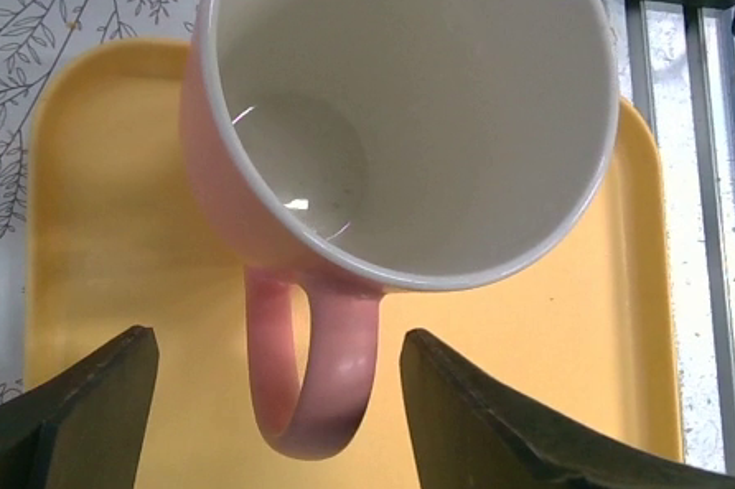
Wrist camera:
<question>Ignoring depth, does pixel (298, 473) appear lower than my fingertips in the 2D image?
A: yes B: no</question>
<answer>A: yes</answer>
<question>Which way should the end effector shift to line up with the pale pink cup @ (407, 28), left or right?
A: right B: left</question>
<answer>A: right</answer>
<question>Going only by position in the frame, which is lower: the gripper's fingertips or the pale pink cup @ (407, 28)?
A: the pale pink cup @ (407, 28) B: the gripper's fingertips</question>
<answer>B: the gripper's fingertips</answer>
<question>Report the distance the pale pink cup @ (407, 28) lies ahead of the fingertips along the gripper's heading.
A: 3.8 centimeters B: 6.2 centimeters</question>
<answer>B: 6.2 centimeters</answer>
